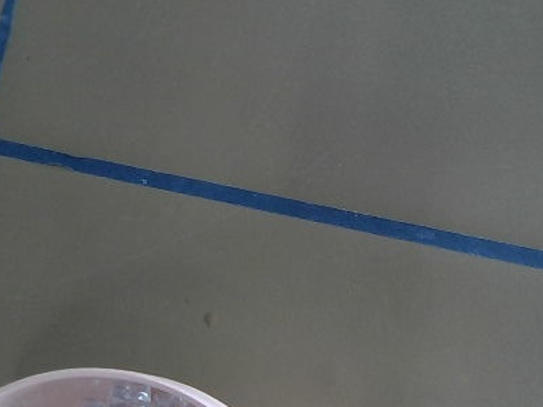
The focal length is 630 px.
pixel (366, 84) camera distance:
369 mm
pixel (56, 8) vs pixel (324, 399) nearer:
pixel (324, 399)
pixel (132, 77) camera distance:
400 mm
camera-to-pixel (429, 154) distance:
356 mm
